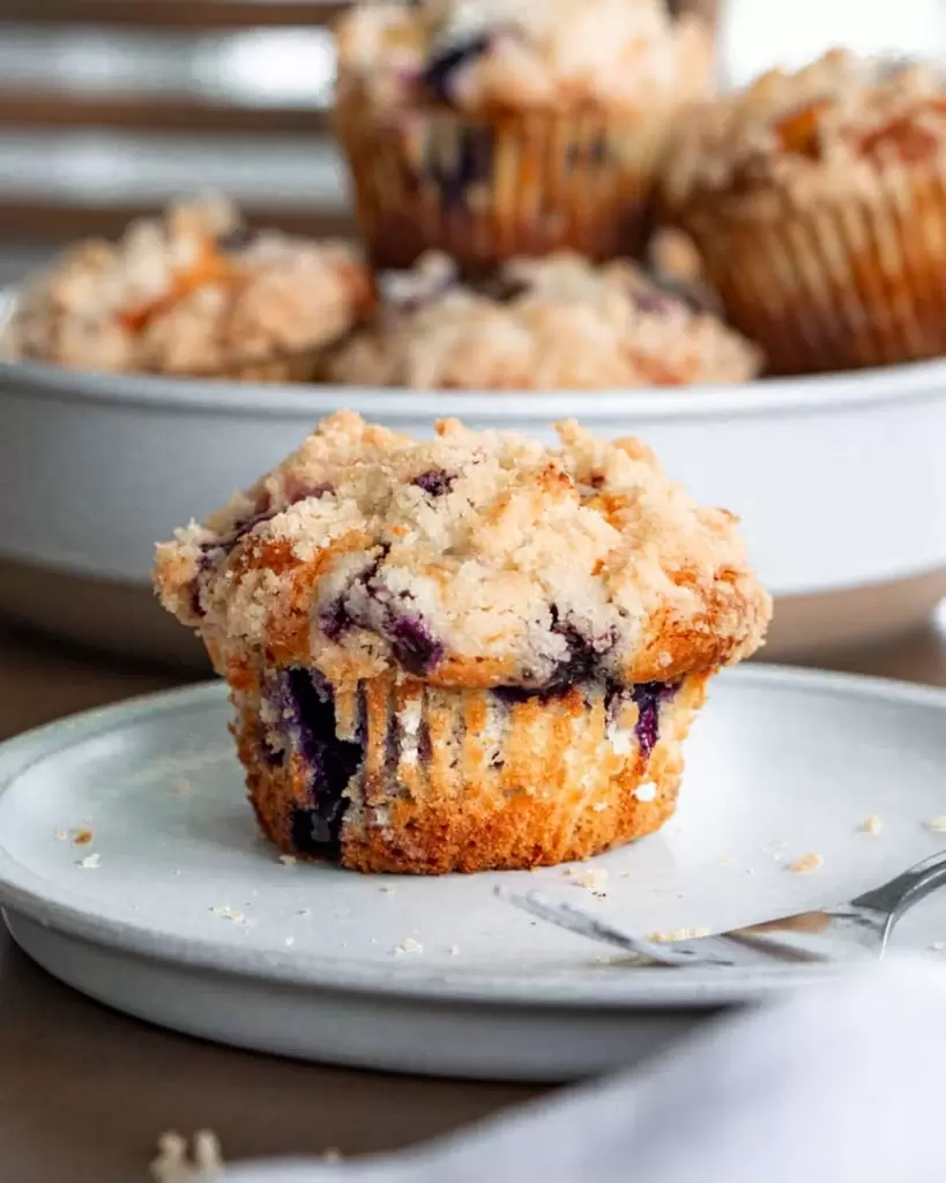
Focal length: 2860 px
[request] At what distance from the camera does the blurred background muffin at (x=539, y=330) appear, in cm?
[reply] 55.9
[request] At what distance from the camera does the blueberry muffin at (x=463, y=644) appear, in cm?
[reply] 38.2
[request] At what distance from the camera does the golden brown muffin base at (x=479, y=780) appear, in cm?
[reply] 39.9
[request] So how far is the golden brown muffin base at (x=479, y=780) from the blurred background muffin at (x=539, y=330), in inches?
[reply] 7.0
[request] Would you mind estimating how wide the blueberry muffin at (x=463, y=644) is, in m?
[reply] 0.081
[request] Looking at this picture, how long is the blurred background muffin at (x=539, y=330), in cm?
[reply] 7.9
